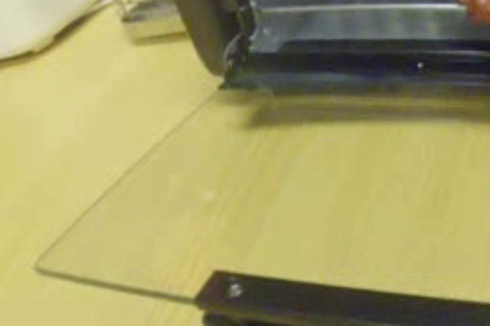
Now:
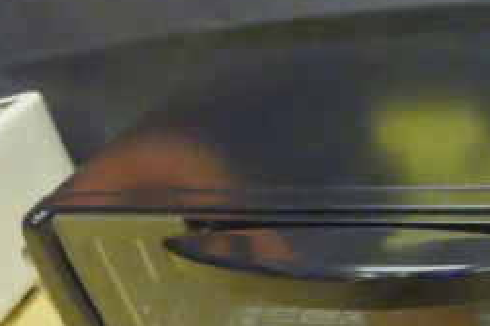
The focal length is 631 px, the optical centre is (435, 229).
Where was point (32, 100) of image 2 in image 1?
out of view
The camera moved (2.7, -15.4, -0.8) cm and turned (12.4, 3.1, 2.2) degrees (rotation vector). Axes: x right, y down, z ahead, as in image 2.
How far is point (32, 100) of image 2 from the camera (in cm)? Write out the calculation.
Same point in image 1: out of view, so can't triangulate
Depth ≈ 49.9 cm
